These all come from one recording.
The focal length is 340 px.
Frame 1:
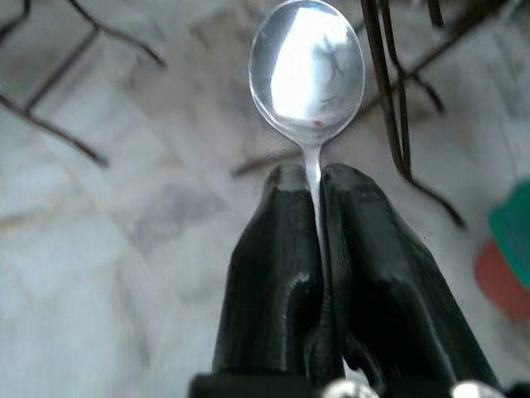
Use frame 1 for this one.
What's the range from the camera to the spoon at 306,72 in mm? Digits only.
112
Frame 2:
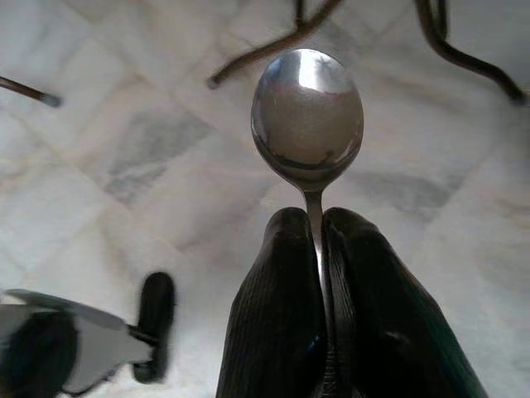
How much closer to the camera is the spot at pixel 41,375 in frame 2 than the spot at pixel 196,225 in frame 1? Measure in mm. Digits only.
564
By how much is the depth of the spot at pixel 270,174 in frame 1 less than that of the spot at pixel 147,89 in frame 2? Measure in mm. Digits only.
712
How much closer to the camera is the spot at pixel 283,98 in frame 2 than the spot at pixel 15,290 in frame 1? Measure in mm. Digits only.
670
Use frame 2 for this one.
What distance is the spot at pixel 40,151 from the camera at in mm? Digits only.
786
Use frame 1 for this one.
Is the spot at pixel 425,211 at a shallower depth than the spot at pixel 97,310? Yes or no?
no
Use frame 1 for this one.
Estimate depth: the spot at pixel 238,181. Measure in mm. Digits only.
942
